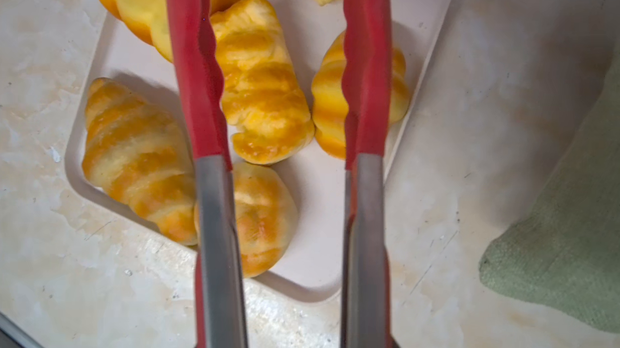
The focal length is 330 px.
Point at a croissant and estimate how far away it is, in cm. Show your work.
Location: (137, 163)
Edges: (117, 200), (173, 120)
Size in pixels = √((173 - 117)² + (200 - 120)²) = 98 px
Physical size ≈ 7.3 cm
Depth = focal length · physical size / size in pixels = 330 · 7.3 / 98 = 24.6 cm
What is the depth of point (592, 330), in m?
0.23
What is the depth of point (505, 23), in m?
0.25
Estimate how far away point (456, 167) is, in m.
0.25
